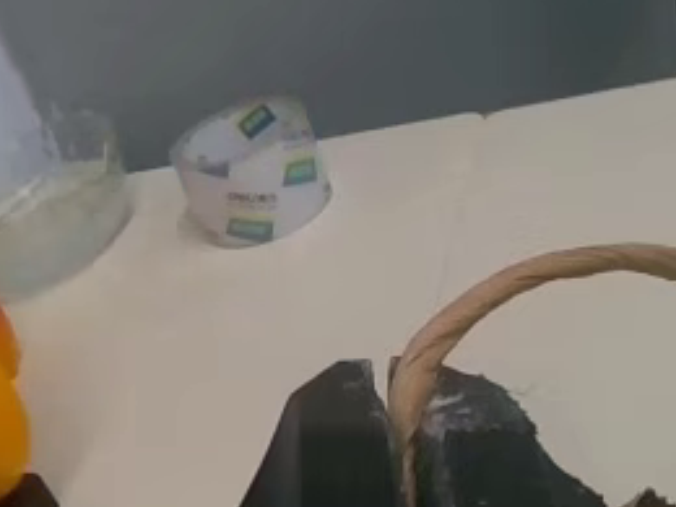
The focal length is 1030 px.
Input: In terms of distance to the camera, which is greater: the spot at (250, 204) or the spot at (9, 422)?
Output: The spot at (250, 204) is further.
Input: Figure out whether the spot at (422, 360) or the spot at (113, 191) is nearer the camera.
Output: The spot at (422, 360) is nearer.
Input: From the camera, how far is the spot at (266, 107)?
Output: Depth: 65.2 centimeters.
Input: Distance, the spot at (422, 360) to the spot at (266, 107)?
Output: About 57.5 centimeters apart.
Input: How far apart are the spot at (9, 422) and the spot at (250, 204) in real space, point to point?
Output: It comes to 23.2 centimeters.
